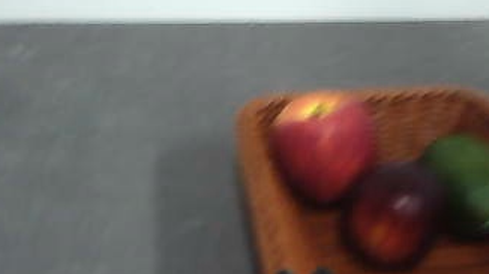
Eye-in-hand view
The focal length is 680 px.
The width across the dark red fruit seen at (393,211) works out to 2 inches.
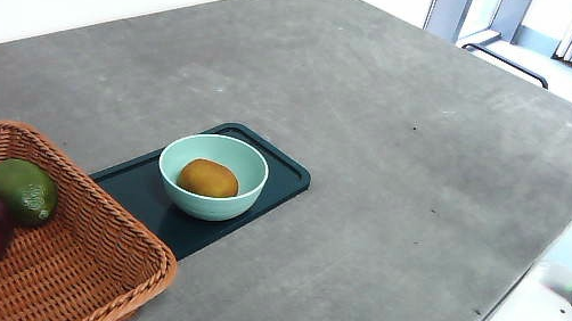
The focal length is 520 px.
The width across the green fruit seen at (24,187) works out to 2 inches.
